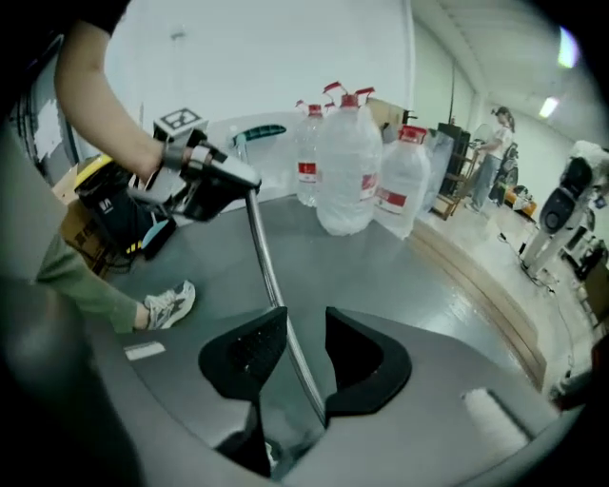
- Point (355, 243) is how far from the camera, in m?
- As far as I can tell, point (355, 243) is 0.568 metres from the camera.
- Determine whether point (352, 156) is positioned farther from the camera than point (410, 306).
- yes
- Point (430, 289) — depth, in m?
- Relative to the camera, point (430, 289) sits at a depth of 0.367 metres.
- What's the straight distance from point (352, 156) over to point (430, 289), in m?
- distance from point (352, 156) to point (430, 289) is roughly 0.502 metres
